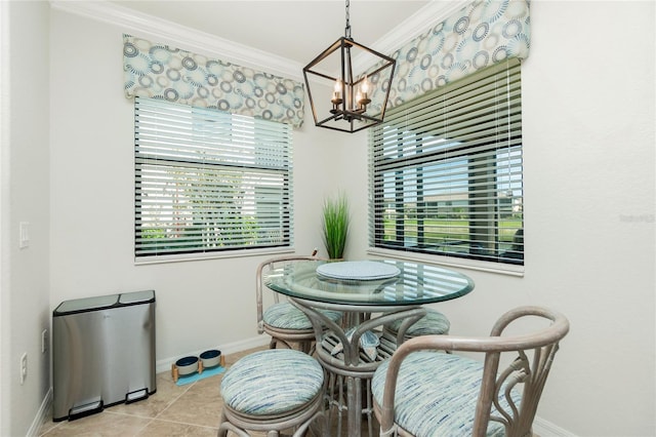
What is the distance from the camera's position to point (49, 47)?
1.97 metres

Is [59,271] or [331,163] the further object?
[331,163]

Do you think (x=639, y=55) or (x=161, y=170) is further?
(x=161, y=170)

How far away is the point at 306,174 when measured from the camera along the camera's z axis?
3109 mm

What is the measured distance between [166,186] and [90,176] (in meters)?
0.48

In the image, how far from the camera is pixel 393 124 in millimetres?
2676

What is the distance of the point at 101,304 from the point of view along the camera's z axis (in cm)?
193

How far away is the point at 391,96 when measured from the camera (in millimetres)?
2512

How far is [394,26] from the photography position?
95.4 inches

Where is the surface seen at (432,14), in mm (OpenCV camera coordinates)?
(782, -1528, 2178)

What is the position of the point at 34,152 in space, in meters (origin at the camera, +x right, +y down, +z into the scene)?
(-1.70, -0.38, 1.68)

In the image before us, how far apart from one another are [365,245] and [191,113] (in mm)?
2008

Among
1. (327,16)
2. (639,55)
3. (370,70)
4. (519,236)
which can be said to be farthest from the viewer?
(370,70)

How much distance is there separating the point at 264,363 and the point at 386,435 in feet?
1.82

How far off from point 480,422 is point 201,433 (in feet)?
5.26

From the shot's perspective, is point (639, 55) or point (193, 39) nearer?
point (639, 55)

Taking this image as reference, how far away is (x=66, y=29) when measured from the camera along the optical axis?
2029 mm

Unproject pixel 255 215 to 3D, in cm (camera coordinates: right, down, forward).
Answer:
(-71, -3, 284)

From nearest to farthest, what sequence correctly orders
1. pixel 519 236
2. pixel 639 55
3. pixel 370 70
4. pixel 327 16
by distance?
pixel 639 55, pixel 519 236, pixel 327 16, pixel 370 70

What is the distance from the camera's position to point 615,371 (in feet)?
4.52

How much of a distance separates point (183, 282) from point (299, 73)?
7.58 feet

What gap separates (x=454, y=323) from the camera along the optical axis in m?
2.13

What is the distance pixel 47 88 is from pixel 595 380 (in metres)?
3.64
